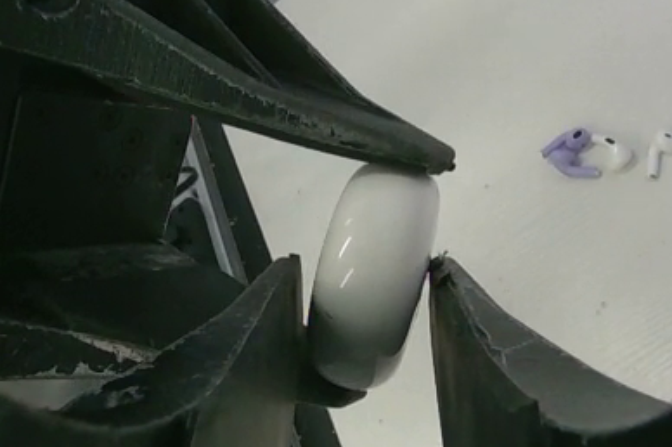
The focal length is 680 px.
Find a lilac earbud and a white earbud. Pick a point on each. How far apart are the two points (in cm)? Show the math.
Lilac earbud: at (565, 151), depth ≈ 43.5 cm
White earbud: at (669, 142), depth ≈ 39.9 cm
Offset across the image ≈ 5.2 cm
Depth offset = 43.5 − 39.9 = 3.6 cm
Distance = √(offset across the image² + depth offset²) = √(5.2² + 3.6²) = 6.3 cm
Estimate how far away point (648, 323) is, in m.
0.37
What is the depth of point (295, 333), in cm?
12.7
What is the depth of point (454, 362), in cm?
10.1
